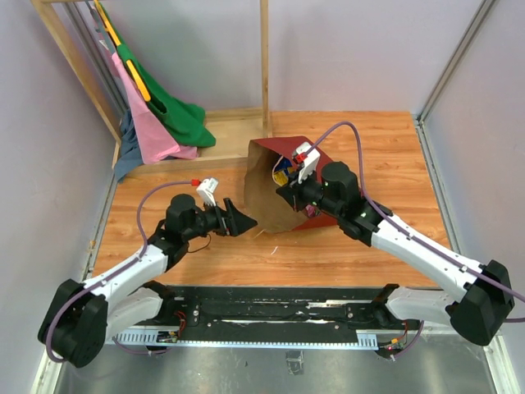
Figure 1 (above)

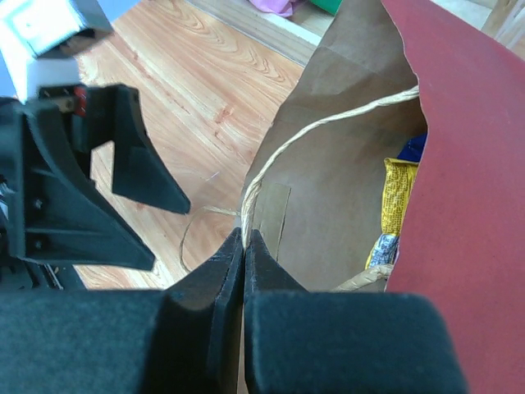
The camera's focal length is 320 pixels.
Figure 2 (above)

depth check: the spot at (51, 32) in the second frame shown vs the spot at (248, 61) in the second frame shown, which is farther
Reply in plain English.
The more distant is the spot at (248, 61) in the second frame shown.
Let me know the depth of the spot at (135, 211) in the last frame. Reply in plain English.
Looks like 0.425 metres.
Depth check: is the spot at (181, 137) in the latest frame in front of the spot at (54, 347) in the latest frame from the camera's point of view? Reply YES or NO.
NO.
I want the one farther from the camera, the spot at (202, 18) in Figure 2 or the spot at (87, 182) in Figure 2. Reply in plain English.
The spot at (202, 18) in Figure 2, I'd say.
